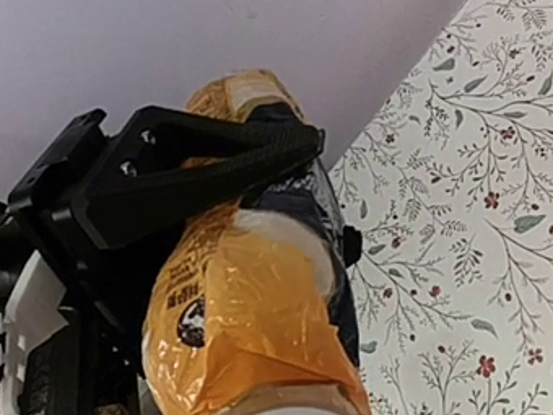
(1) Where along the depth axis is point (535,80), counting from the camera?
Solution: approx. 53.3 centimetres
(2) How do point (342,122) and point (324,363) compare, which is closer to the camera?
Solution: point (324,363)
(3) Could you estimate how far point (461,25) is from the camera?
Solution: approx. 65.3 centimetres
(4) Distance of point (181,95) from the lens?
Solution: approx. 65.1 centimetres
